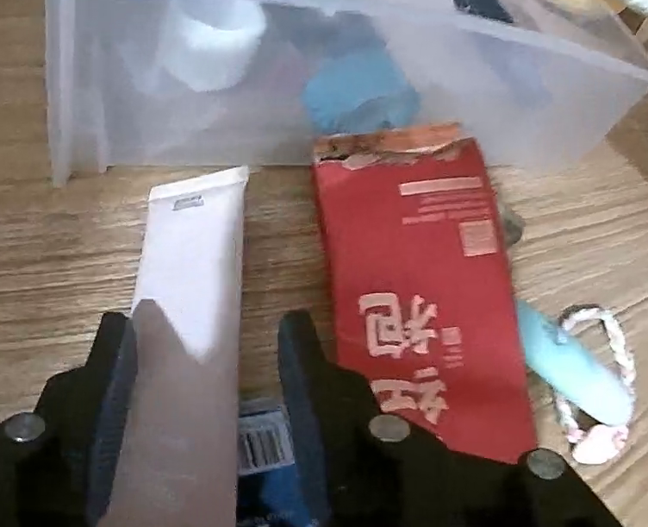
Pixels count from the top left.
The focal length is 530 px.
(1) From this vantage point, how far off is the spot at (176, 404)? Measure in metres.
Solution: 0.113
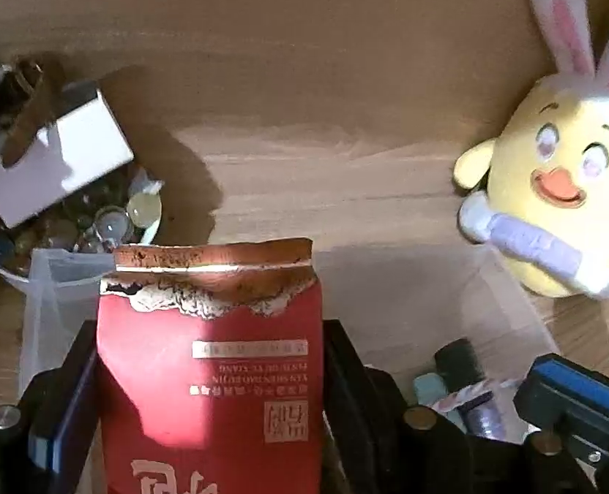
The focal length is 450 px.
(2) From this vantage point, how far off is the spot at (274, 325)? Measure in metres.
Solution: 0.103
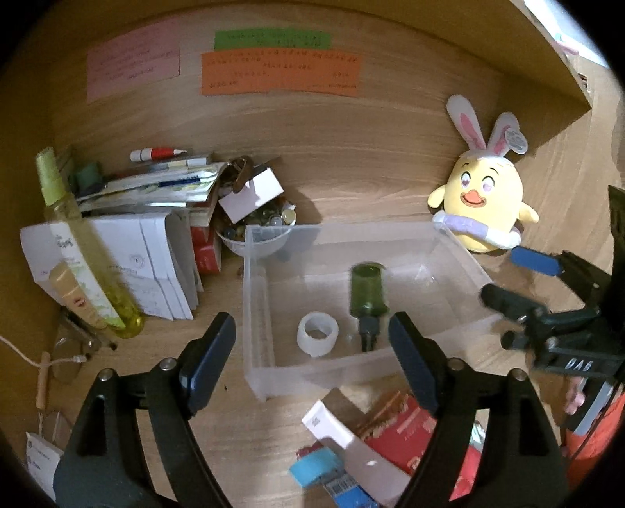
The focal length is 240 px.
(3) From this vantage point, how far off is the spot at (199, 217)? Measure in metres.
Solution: 0.235
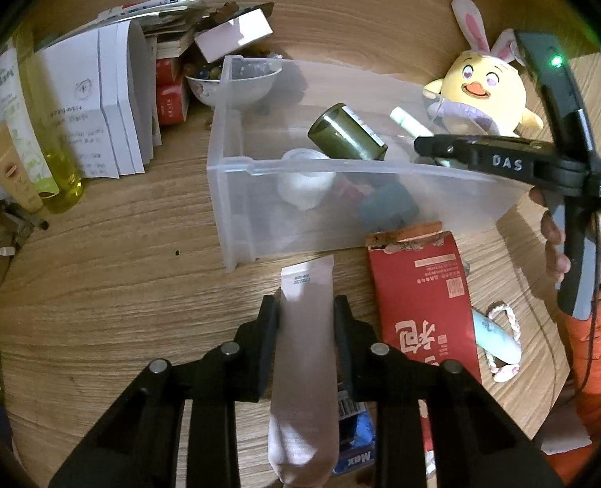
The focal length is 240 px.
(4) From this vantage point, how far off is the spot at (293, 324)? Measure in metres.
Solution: 0.122
